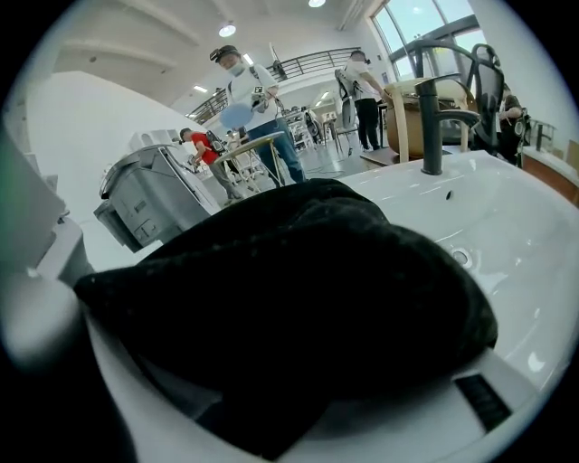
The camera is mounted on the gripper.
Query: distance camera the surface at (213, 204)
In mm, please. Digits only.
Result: 1194
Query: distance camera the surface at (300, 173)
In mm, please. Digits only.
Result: 1291
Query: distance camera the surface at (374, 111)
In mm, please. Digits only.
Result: 1321
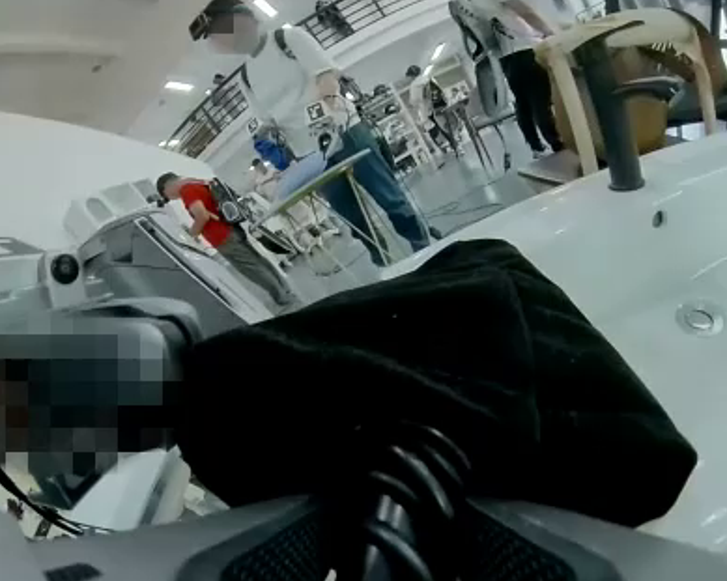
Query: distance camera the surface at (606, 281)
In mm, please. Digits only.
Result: 255
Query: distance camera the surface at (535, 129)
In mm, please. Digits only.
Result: 1873
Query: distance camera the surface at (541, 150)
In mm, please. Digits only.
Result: 1983
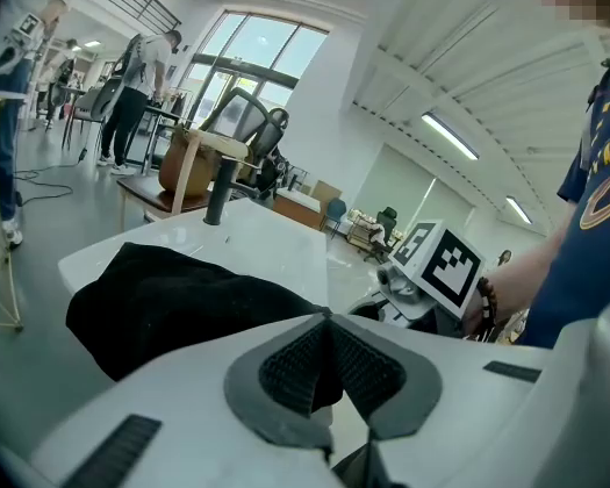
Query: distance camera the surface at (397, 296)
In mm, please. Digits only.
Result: 157
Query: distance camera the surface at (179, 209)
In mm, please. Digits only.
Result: 524
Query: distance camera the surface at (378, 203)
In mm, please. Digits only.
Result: 4003
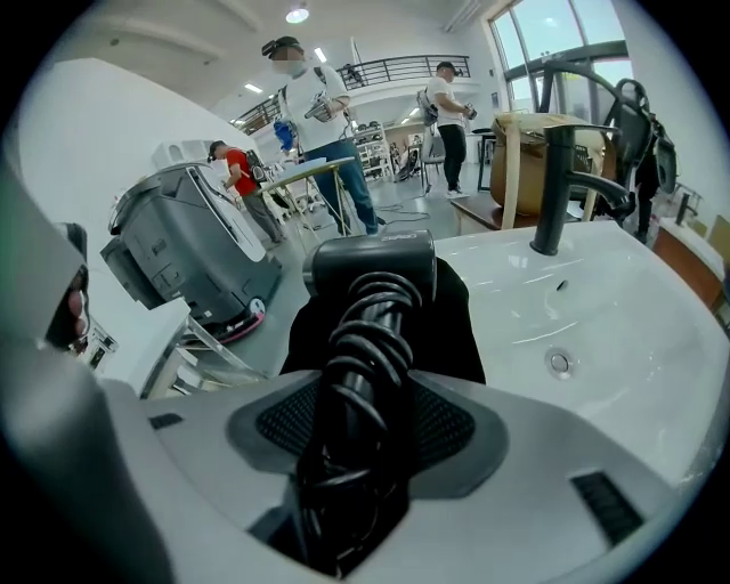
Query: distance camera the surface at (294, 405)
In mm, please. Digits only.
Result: 74
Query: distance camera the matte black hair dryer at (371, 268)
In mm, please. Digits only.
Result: 128
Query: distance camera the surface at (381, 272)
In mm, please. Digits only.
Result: 125
